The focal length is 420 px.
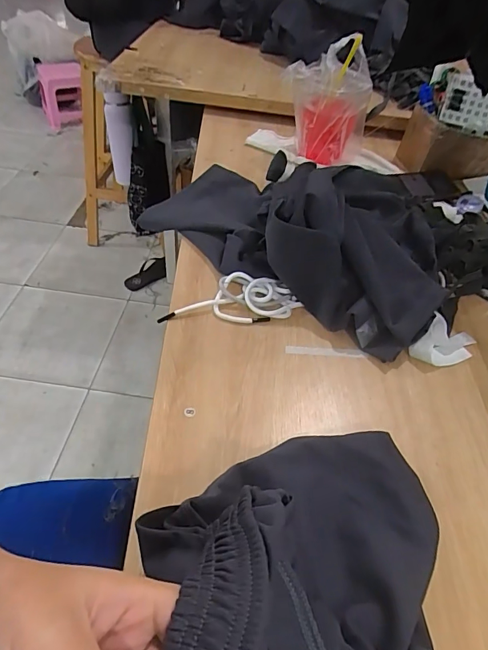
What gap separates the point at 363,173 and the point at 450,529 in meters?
0.451

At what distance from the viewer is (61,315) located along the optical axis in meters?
1.506

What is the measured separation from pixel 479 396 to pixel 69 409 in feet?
3.748

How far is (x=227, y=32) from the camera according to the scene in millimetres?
1176

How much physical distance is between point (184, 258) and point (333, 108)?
1.218 feet

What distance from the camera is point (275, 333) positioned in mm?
510

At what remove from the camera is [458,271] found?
0.611 metres

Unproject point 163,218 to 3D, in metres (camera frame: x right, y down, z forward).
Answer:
(-0.125, -0.165, 0.658)

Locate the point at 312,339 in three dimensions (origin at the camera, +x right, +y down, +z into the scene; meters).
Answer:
(0.083, 0.018, 0.511)

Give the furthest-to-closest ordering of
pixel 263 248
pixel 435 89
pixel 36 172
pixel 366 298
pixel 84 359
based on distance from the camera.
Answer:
pixel 36 172
pixel 84 359
pixel 435 89
pixel 263 248
pixel 366 298

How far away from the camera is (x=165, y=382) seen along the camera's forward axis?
0.458m

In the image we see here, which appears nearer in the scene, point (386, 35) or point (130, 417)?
point (386, 35)

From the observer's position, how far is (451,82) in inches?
28.82

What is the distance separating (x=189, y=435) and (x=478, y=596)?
10.97 inches

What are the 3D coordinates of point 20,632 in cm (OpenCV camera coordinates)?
(-8.9, 12.2, 16.5)

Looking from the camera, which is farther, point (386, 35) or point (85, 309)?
point (85, 309)

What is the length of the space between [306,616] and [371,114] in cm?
91.6

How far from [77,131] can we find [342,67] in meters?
2.275

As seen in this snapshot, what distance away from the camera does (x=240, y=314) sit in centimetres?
52.7

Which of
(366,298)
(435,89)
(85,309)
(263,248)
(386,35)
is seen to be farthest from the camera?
(85,309)

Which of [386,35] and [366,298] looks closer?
[366,298]

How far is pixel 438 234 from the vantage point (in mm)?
591

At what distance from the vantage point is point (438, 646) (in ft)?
1.025
